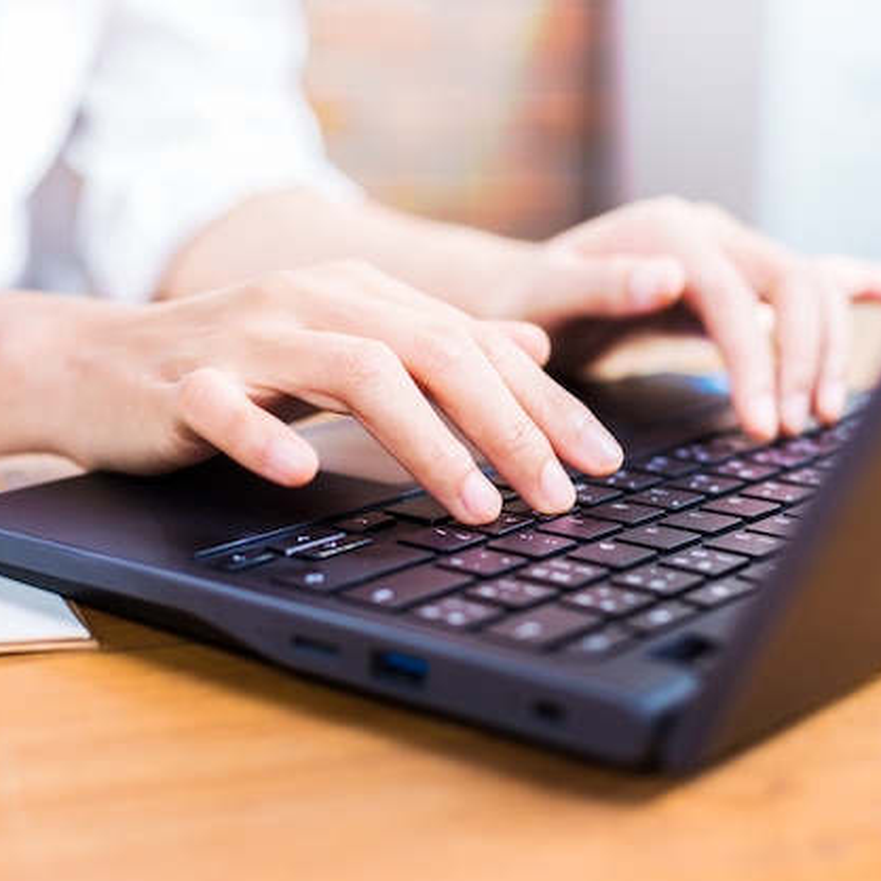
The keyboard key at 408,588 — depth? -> 57.7 cm
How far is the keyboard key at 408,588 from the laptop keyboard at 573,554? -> 5.0 cm
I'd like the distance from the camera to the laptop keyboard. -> 60.2 cm
